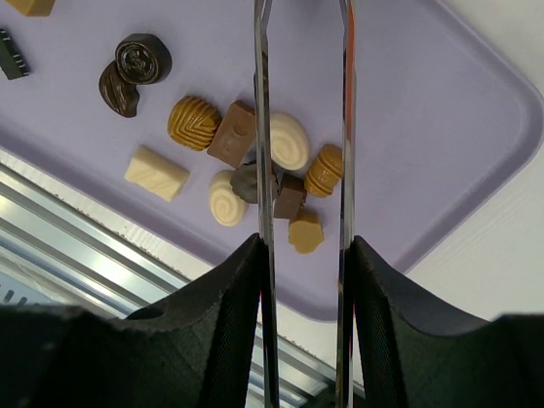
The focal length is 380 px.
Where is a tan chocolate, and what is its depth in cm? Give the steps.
Pixel: (193, 118)
Edge pixels: (171, 111), (215, 133)
Apparent size = √((215 − 171)² + (133 − 111)²) = 49 px
True size ≈ 2.7 cm
Depth = focal length × true size ÷ apparent size = 380 × 2.7 ÷ 49 = 20.9 cm
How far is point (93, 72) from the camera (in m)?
0.223
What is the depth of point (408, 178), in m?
0.251
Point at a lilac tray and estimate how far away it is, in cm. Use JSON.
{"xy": [451, 120], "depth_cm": 23.2}
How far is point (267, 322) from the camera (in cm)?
13.3
